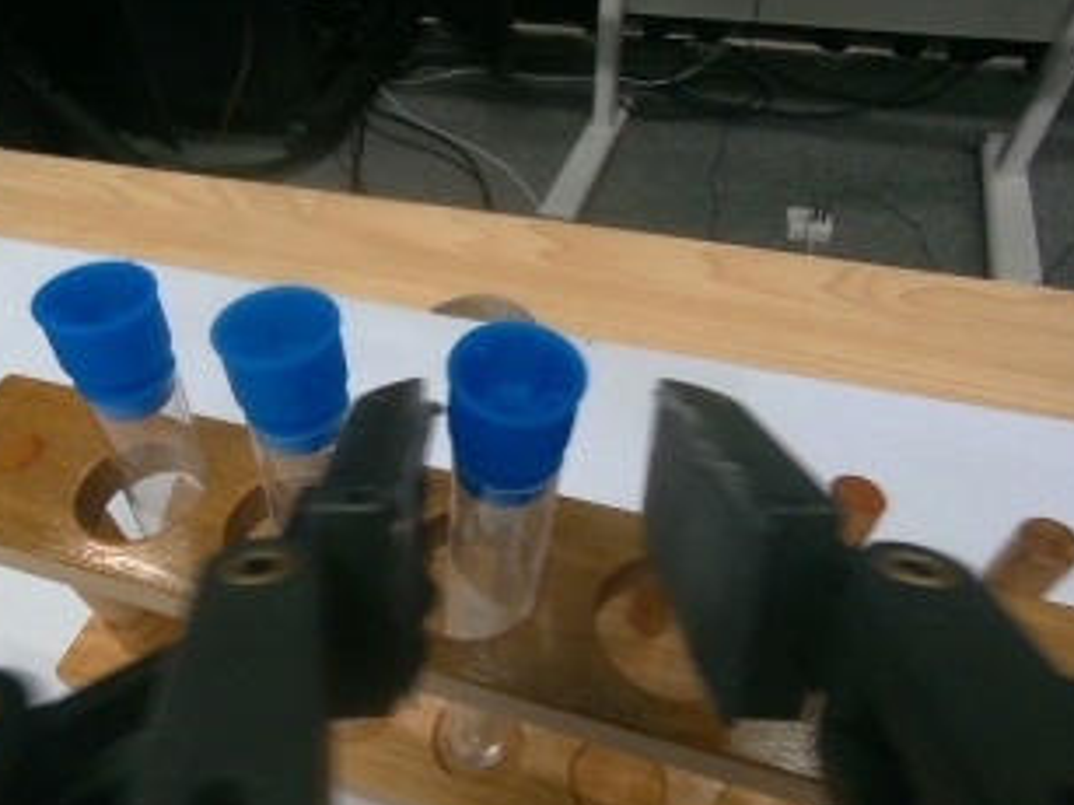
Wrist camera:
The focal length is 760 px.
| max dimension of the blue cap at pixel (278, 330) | 22 mm |
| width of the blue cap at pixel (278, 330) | 14 mm |
